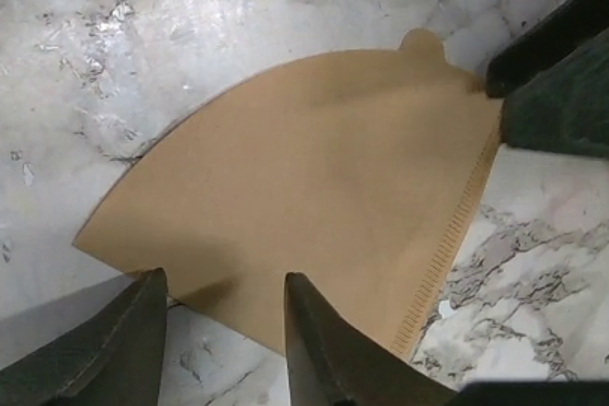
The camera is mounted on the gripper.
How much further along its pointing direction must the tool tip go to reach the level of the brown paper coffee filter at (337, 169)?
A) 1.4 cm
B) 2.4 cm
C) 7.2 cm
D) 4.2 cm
D
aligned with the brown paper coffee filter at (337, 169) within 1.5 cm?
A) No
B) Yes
A
